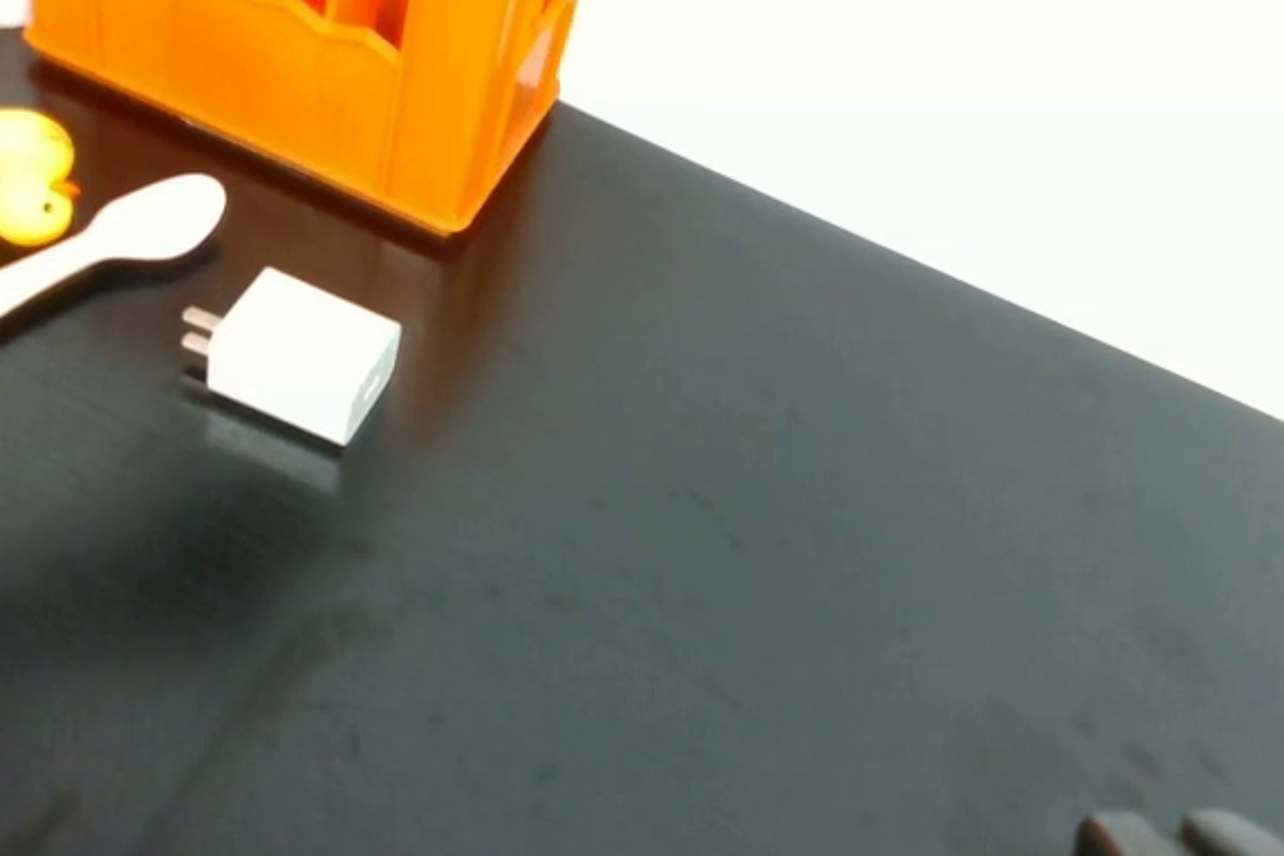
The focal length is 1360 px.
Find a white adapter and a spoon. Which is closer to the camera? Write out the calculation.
White adapter: pixel (296, 352), depth ≈ 48.6 cm
Spoon: pixel (162, 218), depth ≈ 53.5 cm
Comparison: 48.6 < 53.5
Closer to the camera: white adapter
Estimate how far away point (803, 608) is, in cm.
52.1
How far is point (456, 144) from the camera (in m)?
0.56
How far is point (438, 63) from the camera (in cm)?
53.6
